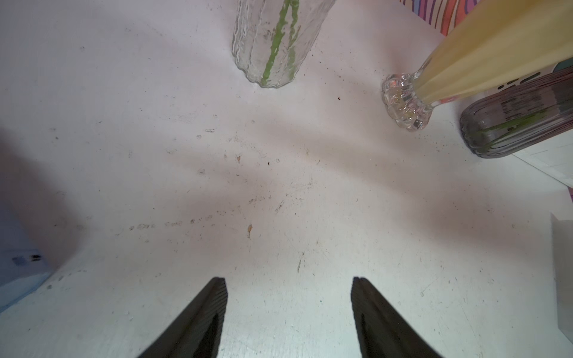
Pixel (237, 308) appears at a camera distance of 15.8 cm.
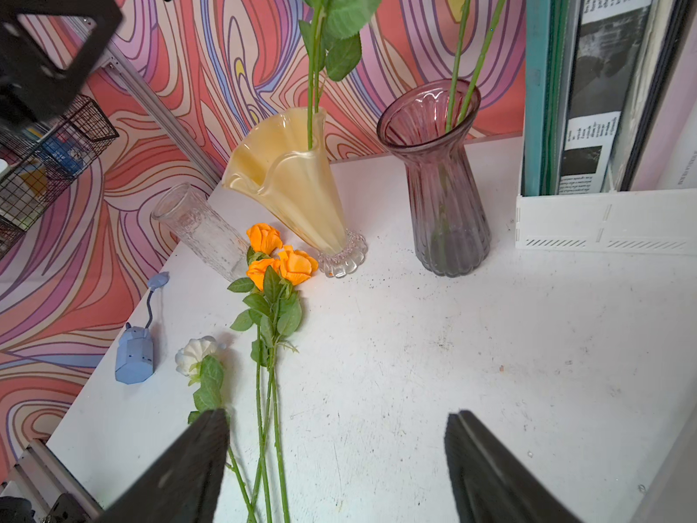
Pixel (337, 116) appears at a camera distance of 65.3 cm.
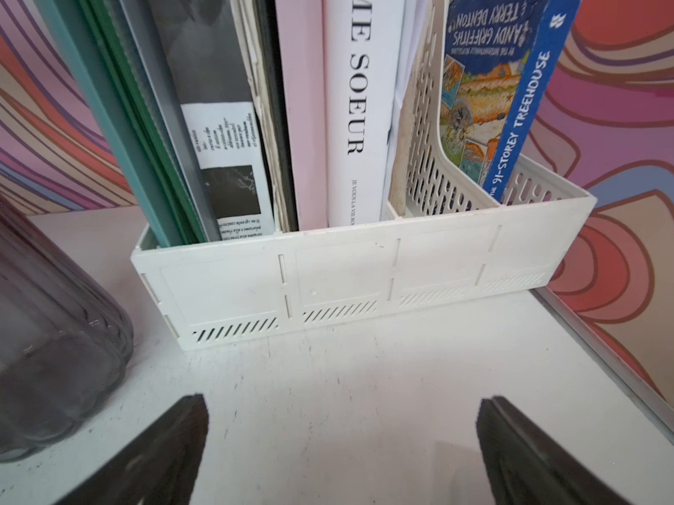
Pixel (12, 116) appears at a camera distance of 34.3 cm.
